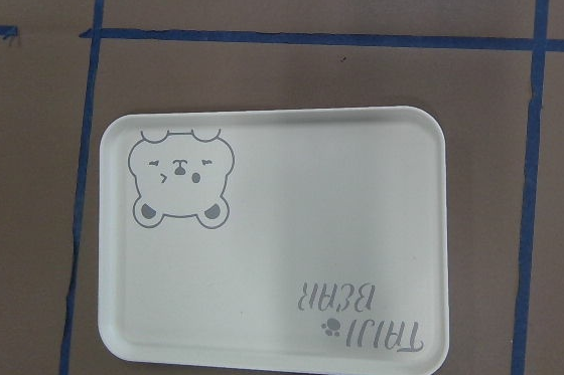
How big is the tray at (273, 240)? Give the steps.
True size ≈ 31.2 cm
Edge pixels: (100, 243), (445, 243)
Size in the image = 445 - 100 = 345 px
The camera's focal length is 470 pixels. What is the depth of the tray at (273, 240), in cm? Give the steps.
Distance from the camera = focal length * true size / size in the image = 470 * 31.2 / 345 = 42.5 cm
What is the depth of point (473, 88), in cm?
38.9
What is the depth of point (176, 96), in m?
0.43
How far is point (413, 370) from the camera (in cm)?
38.2
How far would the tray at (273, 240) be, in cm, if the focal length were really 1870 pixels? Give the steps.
Distance from the camera = focal length * true size / size in the image = 1870 * 31.2 / 345 = 169.1 cm
